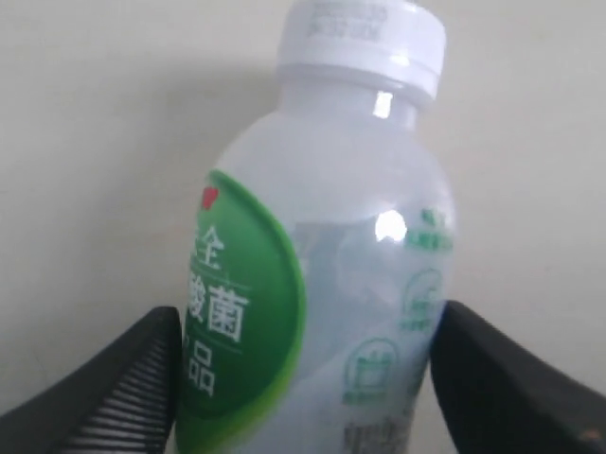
Question: How far is it from the fingertips to the bottle? Report lengths in mm.
Answer: 43 mm.

